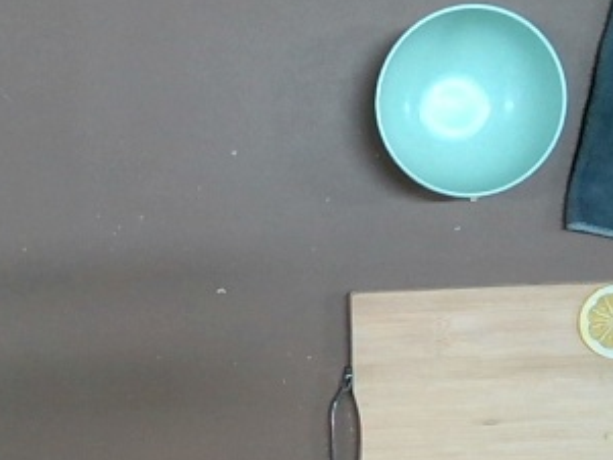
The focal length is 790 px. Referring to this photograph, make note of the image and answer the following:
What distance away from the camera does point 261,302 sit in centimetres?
61.8

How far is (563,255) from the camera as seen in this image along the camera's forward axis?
2.055 ft

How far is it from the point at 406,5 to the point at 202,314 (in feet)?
0.928

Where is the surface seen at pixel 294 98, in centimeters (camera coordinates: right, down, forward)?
(-1.1, -10.0, 60.6)

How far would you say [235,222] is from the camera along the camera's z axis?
611 mm

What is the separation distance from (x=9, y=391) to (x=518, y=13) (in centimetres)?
49.4

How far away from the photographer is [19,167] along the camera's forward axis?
0.599 m

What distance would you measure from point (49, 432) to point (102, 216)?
181 mm

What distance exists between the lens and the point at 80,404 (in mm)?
617

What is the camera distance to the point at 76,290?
2.000 feet

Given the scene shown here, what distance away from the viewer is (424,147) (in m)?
0.598

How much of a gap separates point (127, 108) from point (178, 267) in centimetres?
12.9

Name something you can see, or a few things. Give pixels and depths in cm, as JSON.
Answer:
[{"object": "board", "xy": [544, 432], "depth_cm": 62.6}]

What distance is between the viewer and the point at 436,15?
557 millimetres

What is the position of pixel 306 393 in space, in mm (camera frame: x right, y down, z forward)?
(-1, 130, 626)
